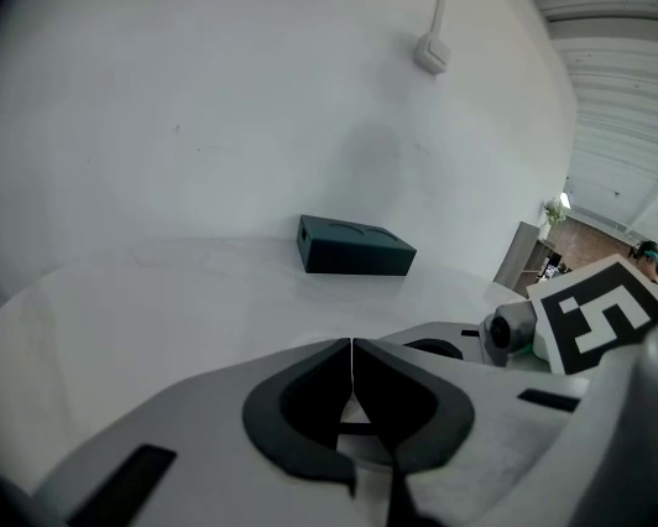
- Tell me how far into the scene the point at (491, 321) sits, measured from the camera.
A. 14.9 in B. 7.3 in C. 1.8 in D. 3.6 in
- D
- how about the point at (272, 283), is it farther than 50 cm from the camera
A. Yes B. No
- B
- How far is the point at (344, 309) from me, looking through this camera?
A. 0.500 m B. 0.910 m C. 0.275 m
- C
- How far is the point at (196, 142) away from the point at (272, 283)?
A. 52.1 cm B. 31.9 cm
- B
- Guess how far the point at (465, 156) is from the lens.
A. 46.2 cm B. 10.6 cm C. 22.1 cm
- A
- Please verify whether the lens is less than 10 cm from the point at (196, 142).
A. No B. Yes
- A
